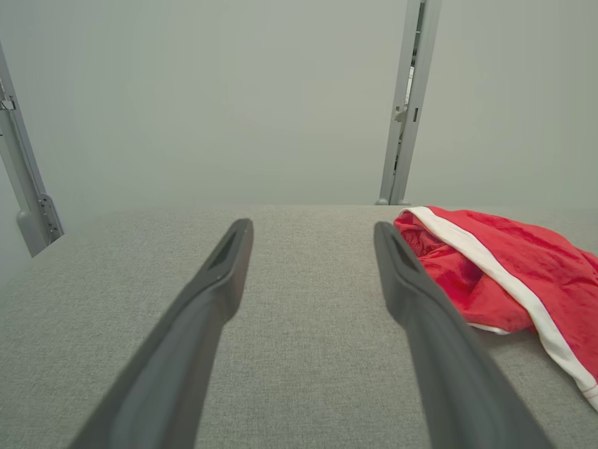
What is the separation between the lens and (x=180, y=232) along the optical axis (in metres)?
0.435

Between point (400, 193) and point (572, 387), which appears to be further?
point (400, 193)

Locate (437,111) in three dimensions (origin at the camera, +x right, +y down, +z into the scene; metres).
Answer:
(0.365, -0.296, 0.782)

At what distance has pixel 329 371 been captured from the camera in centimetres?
24.8

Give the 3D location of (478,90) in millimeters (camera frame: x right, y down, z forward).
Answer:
(462, -345, 754)

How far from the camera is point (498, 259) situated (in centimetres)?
29.6

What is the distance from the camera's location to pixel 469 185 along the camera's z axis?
0.872 m

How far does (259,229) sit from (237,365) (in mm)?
217

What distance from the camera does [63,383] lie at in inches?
9.22

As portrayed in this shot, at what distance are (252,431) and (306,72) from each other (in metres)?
0.740

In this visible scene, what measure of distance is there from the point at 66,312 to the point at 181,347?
0.318 meters

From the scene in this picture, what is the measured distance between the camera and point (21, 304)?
0.311 metres

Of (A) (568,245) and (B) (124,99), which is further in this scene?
(B) (124,99)

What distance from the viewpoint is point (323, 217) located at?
0.483 m

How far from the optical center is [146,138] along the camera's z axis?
2.632ft

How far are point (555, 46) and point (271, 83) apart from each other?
2.331 feet

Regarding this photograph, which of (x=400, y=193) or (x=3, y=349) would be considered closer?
(x=3, y=349)

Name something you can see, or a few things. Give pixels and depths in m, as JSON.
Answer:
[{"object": "garment", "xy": [535, 281], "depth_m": 0.278}]
